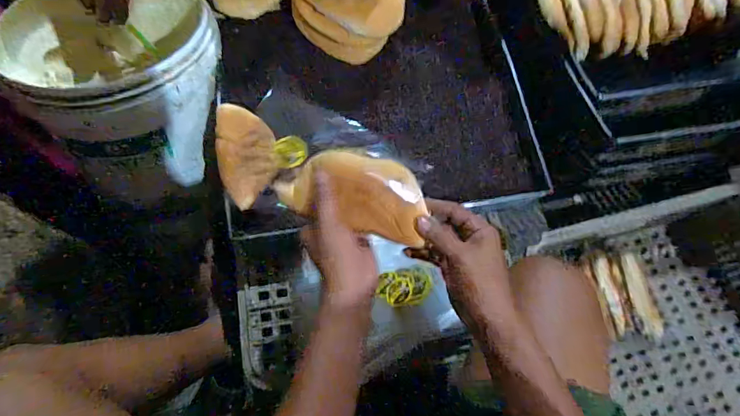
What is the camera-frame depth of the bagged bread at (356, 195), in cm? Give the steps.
Edges: (292, 174), (429, 213)
Physical size across the line of sight ≈ 14.5 cm
Apparent size = √((429 − 292)² + (213 − 174)²) = 142 px
Focal length ≈ 440 px
Depth = focal length × physical size ÷ apparent size = 440 × 14.5 ÷ 142 = 44.9 cm
